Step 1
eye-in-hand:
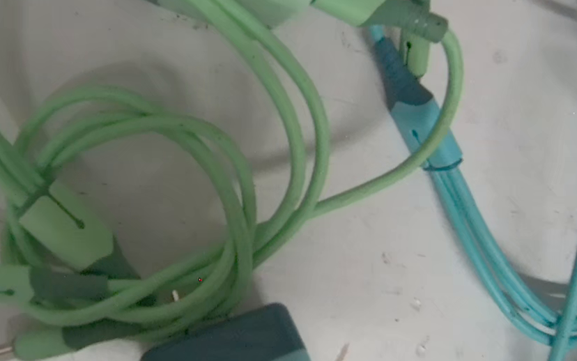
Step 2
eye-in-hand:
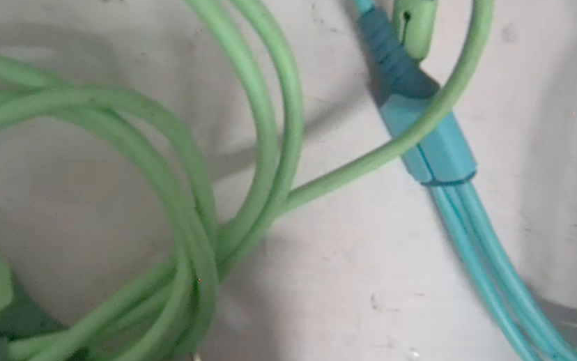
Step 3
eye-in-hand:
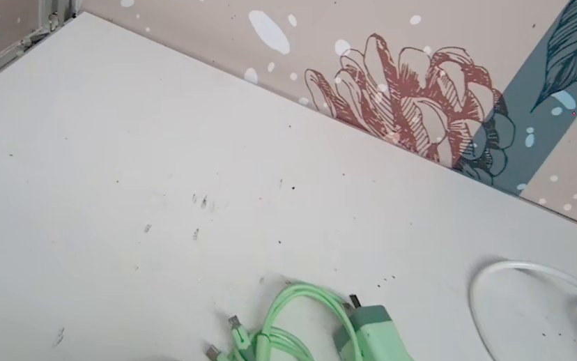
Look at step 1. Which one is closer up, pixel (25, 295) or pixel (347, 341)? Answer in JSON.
{"estimate": "pixel (25, 295)"}
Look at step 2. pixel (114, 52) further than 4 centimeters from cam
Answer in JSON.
{"estimate": true}
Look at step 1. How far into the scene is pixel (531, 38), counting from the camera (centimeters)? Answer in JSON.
{"estimate_cm": 17.7}
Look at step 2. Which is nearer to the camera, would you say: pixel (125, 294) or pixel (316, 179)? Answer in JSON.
{"estimate": "pixel (125, 294)"}
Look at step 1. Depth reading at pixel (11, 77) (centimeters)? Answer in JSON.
{"estimate_cm": 11.6}
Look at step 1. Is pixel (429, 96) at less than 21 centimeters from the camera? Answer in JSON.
{"estimate": true}
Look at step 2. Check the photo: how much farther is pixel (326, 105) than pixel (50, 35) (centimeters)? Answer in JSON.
{"estimate_cm": 2.8}
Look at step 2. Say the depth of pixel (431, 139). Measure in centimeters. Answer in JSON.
{"estimate_cm": 11.1}
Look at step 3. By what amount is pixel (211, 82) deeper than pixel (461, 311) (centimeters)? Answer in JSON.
{"estimate_cm": 10.4}
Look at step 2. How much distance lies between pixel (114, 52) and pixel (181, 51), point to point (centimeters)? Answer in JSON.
{"estimate_cm": 1.4}
